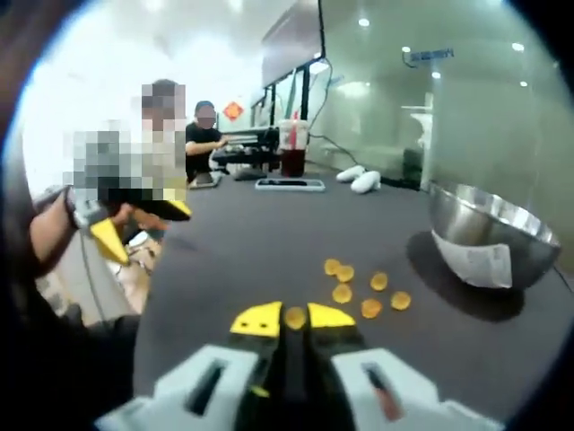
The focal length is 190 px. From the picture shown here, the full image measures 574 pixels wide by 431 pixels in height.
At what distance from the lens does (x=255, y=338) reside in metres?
0.07

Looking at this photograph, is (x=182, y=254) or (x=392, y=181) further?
(x=392, y=181)

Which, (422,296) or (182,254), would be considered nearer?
(422,296)

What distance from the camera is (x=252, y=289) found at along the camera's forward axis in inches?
5.69

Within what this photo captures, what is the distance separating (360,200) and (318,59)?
498 mm

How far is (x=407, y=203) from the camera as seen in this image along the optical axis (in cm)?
39.6

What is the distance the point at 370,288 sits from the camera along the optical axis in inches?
5.79

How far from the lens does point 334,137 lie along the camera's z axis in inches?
40.94

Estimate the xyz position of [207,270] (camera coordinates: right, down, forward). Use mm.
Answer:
(-83, 51, 161)

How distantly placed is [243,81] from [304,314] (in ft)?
10.46

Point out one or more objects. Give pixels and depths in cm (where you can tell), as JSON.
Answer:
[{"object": "dark table", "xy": [233, 242], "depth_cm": 21.2}, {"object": "steel bowl", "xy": [489, 241]}]

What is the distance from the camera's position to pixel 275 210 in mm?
312

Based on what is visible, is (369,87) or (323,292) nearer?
(323,292)

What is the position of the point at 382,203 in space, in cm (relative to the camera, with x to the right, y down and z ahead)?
(19.2, -3.1, 38.2)

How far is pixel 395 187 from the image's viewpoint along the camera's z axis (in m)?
0.57

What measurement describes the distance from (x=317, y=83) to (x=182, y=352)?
1440mm

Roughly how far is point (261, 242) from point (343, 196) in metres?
0.26

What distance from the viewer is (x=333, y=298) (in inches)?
5.46
